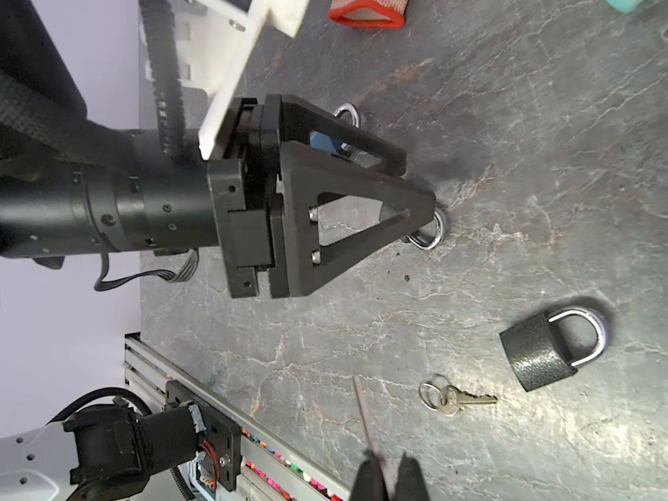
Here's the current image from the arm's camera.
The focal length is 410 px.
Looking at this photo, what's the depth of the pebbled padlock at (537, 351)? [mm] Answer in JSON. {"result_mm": 206}
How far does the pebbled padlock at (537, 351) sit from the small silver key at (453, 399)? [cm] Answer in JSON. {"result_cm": 7.1}
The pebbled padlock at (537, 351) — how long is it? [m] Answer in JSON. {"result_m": 0.050}
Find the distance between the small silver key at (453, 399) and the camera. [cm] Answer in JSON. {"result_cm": 25.5}
